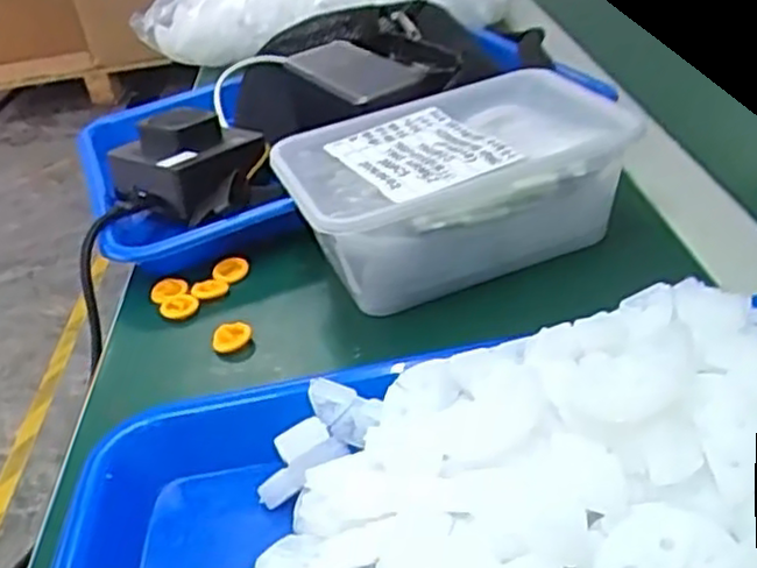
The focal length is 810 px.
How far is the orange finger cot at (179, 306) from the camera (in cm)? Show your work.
Edge pixels: (158, 311), (199, 304)
Real span ≈ 2.2 cm
Span in the image = √((199 − 158)² + (311 − 304)²) = 42 px
Distance from the camera = focal length × real span ÷ span in the image = 810 × 2.2 ÷ 42 = 42.4 cm
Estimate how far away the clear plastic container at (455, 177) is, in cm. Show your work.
Edge pixels: (307, 222), (643, 123)
Real span ≈ 18.6 cm
Span in the image = √((643 − 307)² + (222 − 123)²) = 350 px
Distance from the camera = focal length × real span ÷ span in the image = 810 × 18.6 ÷ 350 = 43.0 cm
